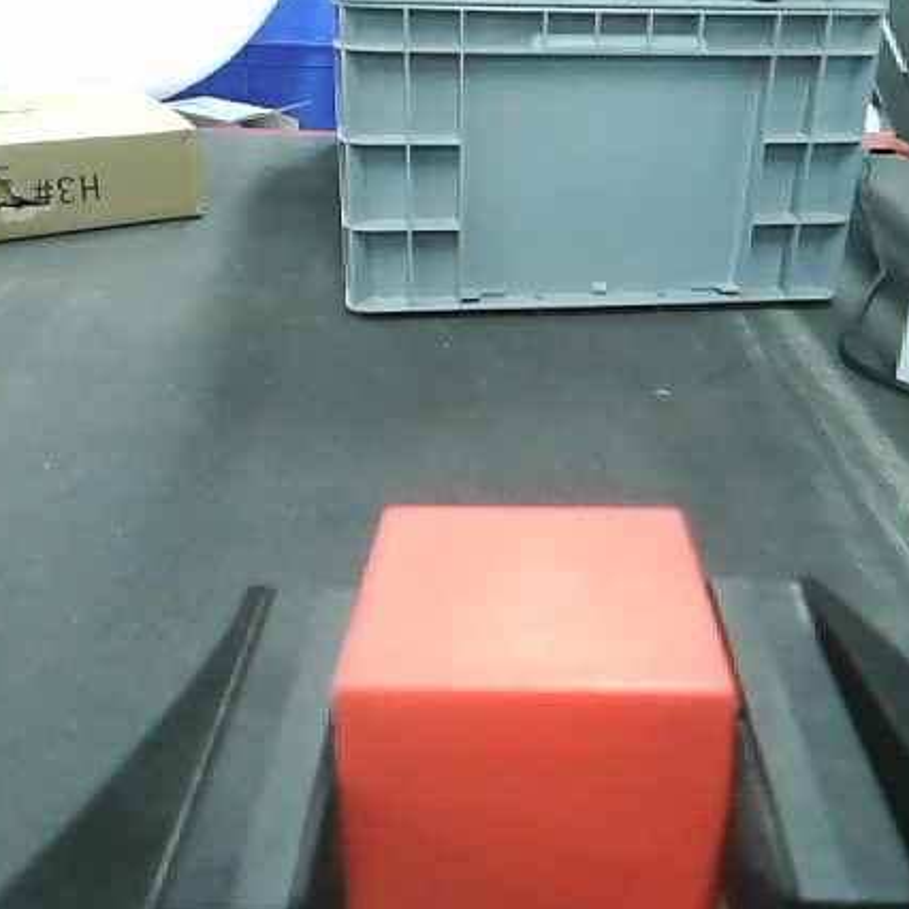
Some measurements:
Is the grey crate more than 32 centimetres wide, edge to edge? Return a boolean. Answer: false
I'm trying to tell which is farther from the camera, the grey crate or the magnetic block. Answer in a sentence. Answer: Of the grey crate and the magnetic block, the one farther from the camera is the grey crate.
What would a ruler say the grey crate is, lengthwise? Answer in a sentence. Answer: At full length, the grey crate measures close to 38.4 centimetres.
